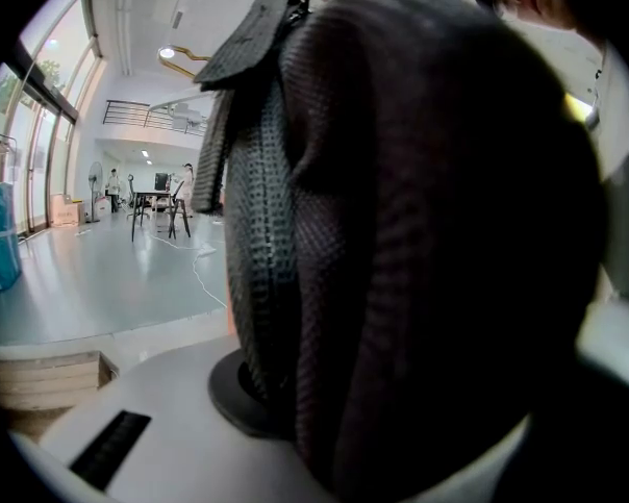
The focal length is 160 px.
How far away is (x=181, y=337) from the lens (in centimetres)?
76.2

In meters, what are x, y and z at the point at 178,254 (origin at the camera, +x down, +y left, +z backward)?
(0.053, 1.723, -1.620)

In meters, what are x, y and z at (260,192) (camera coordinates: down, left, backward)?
(-0.026, 0.023, -0.063)

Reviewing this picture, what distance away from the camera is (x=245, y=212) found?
2.58 inches

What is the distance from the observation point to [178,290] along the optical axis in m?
1.04

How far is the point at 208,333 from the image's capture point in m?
0.91

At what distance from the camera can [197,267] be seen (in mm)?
1468

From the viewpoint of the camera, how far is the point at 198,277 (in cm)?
129.6

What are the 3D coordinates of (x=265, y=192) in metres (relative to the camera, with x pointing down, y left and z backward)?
(-0.026, 0.022, -0.064)

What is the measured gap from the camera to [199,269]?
1.45 metres

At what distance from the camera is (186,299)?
3.204 feet

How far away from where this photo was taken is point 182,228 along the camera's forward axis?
2579mm
